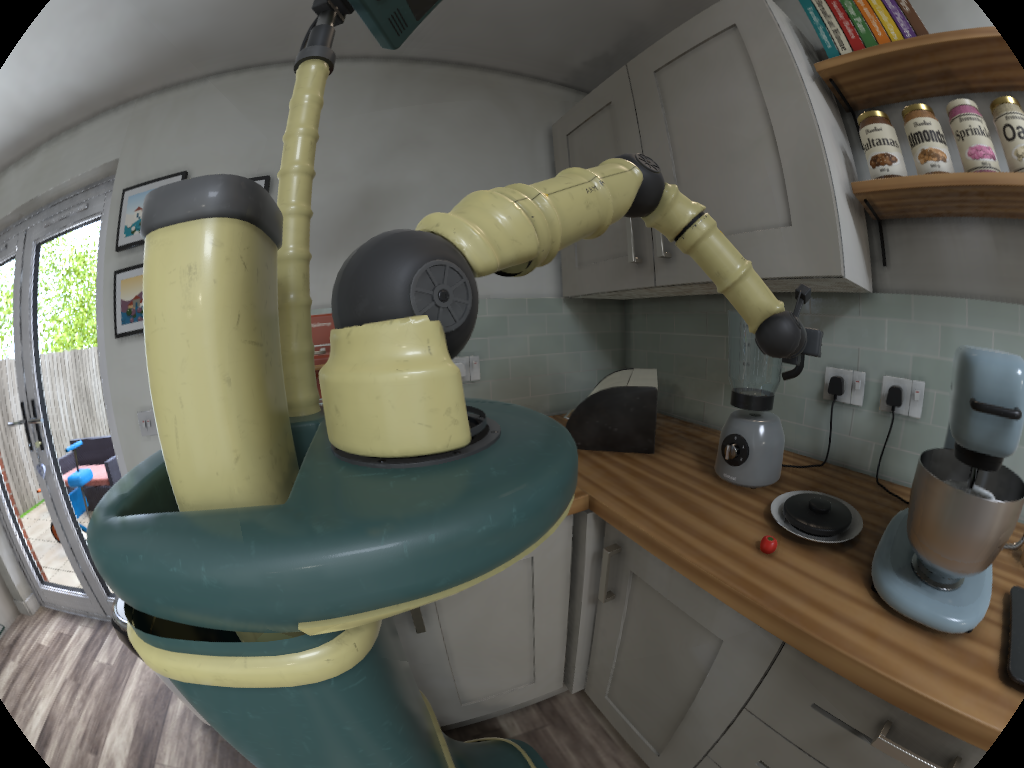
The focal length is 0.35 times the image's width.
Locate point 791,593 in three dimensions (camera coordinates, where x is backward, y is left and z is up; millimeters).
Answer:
(-335, -386, -289)

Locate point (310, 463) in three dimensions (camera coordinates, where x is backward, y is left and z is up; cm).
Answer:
(-22.4, 14.2, -5.6)

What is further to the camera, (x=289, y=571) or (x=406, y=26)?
(x=406, y=26)

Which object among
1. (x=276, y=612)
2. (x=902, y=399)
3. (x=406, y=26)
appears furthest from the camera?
(x=902, y=399)

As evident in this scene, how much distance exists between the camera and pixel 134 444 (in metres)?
0.766

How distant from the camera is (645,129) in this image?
77.4 centimetres

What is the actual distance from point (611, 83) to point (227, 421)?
126.9cm

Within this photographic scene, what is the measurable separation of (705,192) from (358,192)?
1.015 m

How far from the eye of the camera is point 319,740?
14.6 cm

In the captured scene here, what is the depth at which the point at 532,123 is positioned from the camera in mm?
1179

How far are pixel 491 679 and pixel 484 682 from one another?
0.021 metres

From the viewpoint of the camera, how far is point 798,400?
2.550 feet

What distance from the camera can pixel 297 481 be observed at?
0.195 meters

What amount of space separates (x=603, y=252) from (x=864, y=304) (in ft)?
2.571

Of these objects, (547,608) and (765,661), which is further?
(547,608)

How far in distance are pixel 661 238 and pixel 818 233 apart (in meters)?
0.395

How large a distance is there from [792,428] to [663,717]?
2.695 ft

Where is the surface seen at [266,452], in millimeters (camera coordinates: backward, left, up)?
(-203, 166, -46)

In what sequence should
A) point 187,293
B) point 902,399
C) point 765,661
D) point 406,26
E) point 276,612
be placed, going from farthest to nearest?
point 902,399 → point 406,26 → point 765,661 → point 187,293 → point 276,612

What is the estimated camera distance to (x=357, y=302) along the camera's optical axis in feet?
0.704

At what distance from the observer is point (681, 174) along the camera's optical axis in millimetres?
719

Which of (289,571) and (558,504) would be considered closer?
(289,571)

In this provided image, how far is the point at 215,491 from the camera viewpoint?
0.169 metres
